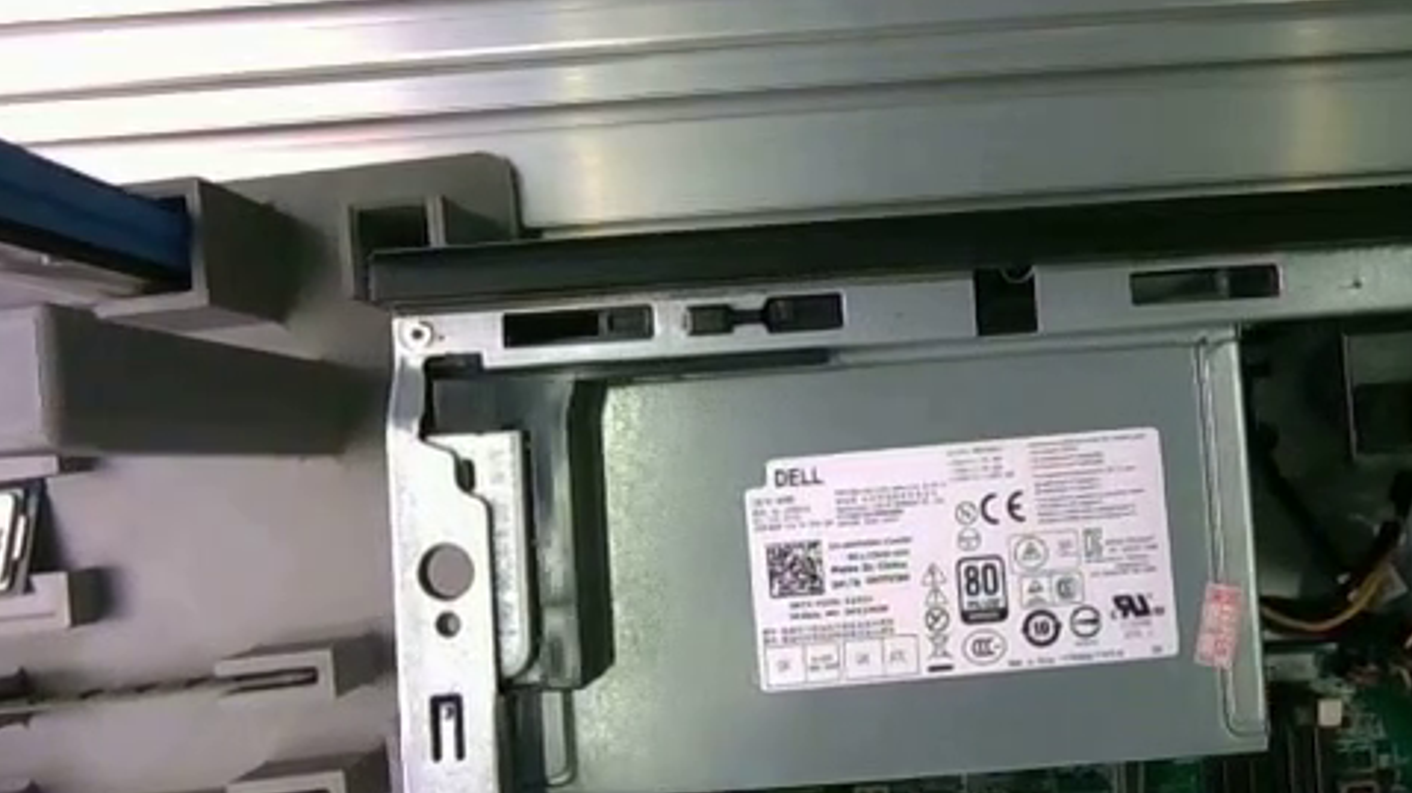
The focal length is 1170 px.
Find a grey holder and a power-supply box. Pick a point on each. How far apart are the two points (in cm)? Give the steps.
Grey holder: at (207, 443), depth ≈ 29.0 cm
Power-supply box: at (912, 564), depth ≈ 21.5 cm
Gap in the image plane ≈ 17.6 cm
Depth gap = 29.0 − 21.5 = 7.5 cm
Straight-line distance = √(gap in the image plane² + depth gap²) = √(17.6² + 7.5²) = 19.1 cm
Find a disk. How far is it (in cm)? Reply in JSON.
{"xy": [48, 225], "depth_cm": 28.0}
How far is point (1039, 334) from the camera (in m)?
0.210
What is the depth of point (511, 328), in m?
0.207
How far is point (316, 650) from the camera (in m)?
0.340
